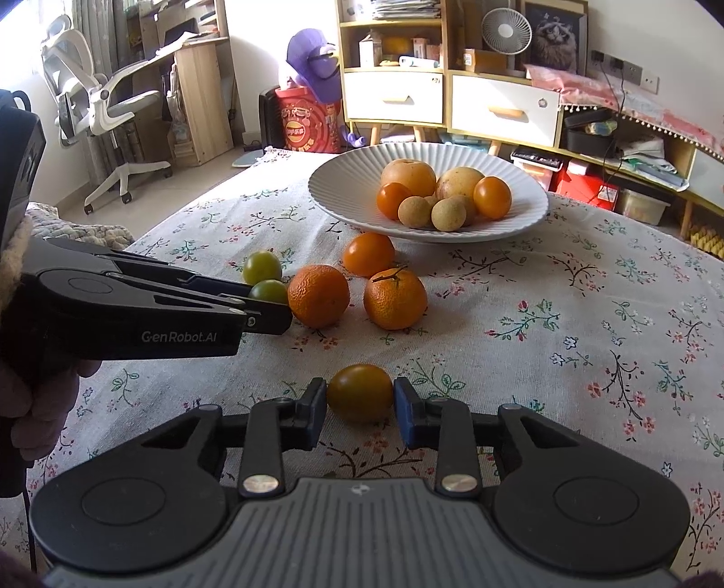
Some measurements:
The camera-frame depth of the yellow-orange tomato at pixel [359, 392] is 138 millimeters.
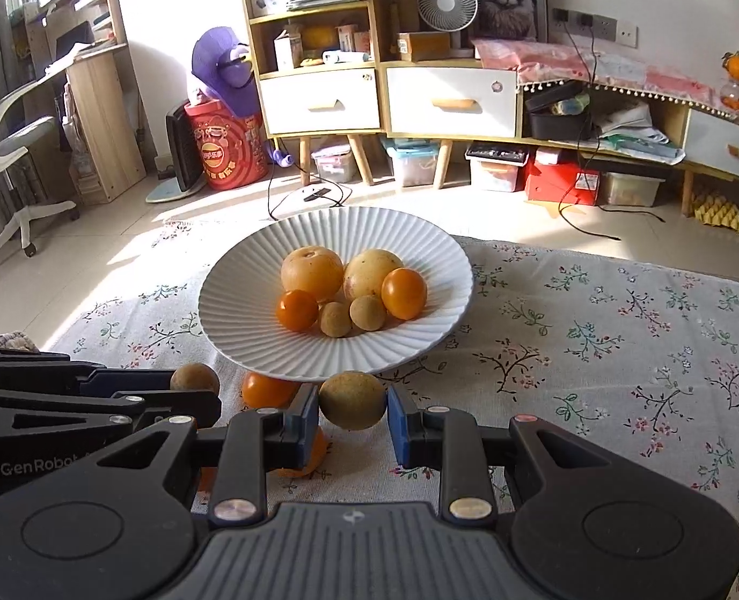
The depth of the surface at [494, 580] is 41 millimeters.
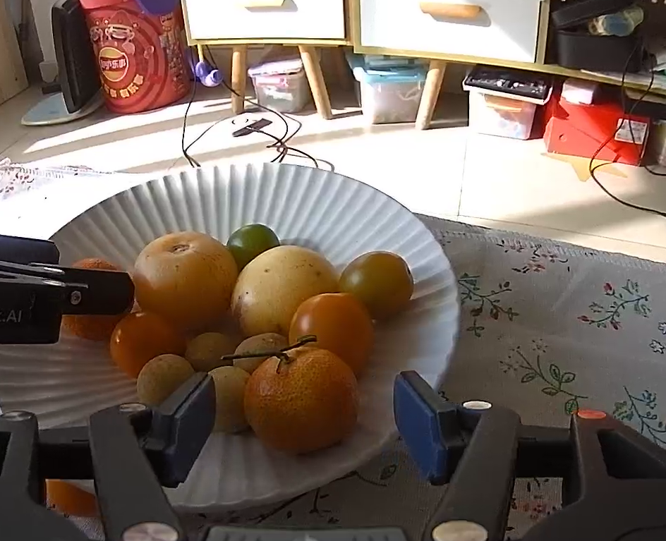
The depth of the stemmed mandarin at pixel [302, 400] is 156 millimeters.
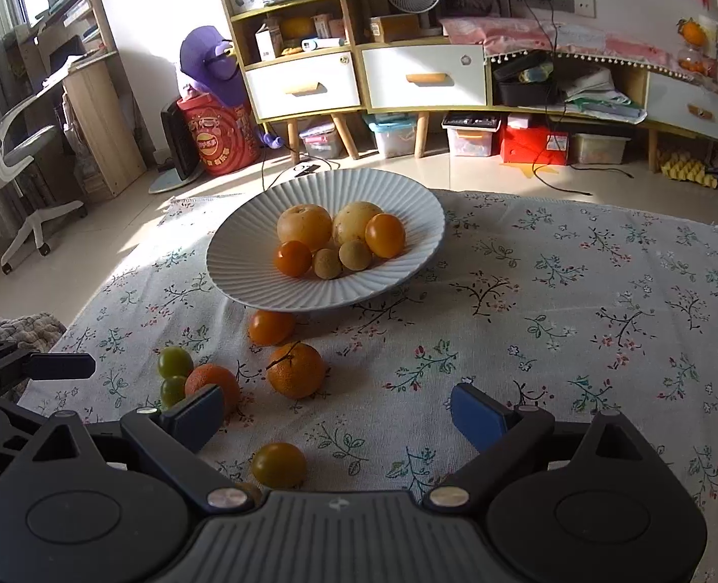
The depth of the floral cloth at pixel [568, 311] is 257 millimeters.
